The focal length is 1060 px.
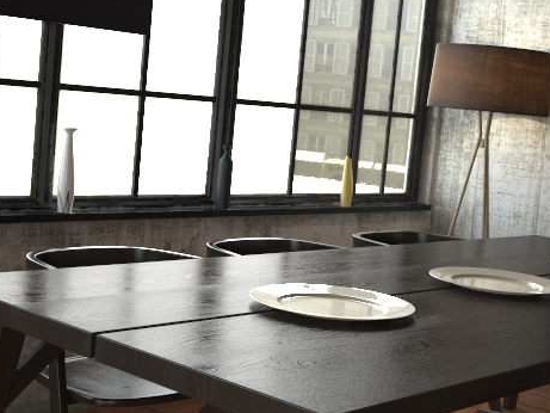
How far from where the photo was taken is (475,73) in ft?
20.3

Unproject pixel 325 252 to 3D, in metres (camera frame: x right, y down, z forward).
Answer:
(0.22, 0.20, 4.56)

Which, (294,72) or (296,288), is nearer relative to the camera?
(296,288)

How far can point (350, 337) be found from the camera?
9.73 ft

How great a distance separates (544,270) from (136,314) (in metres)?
2.24

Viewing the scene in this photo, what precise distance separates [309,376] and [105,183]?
3063 mm

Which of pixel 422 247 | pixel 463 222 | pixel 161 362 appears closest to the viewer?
pixel 161 362

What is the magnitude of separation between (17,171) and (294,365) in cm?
276

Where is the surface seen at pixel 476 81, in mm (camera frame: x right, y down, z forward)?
(1187, -734, 6176)

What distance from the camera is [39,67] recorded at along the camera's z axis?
5.01 metres

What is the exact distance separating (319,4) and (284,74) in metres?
0.50

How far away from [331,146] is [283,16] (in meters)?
0.92

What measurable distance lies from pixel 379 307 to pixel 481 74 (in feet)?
10.1

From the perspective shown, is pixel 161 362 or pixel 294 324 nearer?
pixel 161 362

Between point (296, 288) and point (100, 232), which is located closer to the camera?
point (296, 288)

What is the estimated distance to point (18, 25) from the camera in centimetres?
490

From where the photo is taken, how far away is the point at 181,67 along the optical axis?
564 centimetres

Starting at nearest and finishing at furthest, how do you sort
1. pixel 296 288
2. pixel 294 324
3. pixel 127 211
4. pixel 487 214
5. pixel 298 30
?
pixel 294 324, pixel 296 288, pixel 127 211, pixel 298 30, pixel 487 214

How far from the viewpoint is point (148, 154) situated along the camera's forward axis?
5.56 m

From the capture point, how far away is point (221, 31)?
5805 millimetres

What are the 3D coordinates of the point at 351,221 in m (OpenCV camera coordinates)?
(0.49, 0.09, 6.70)

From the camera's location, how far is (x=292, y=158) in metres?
6.36

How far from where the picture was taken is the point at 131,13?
5247 mm
